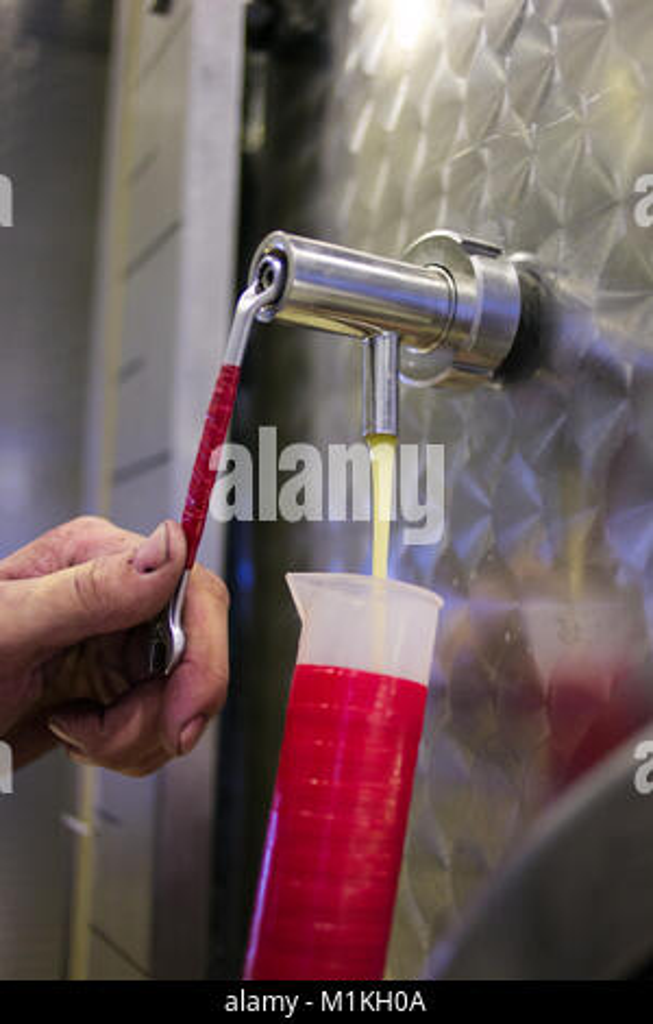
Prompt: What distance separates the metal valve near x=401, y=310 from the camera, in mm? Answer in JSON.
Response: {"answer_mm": 688}

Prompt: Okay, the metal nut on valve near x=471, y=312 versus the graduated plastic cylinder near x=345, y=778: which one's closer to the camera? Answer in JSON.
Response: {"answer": "graduated plastic cylinder"}

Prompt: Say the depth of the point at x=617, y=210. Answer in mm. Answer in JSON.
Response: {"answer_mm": 680}

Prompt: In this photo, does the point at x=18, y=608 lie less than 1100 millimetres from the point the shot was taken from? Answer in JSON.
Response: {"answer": true}

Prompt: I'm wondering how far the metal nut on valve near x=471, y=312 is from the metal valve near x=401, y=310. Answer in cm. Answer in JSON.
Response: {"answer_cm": 4.0}

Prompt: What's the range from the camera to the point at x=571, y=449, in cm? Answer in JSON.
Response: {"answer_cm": 70.3}

